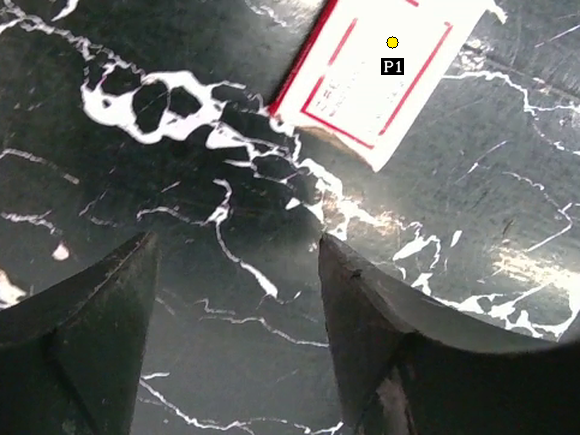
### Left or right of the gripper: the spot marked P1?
right

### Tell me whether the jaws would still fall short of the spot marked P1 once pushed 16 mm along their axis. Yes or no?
yes

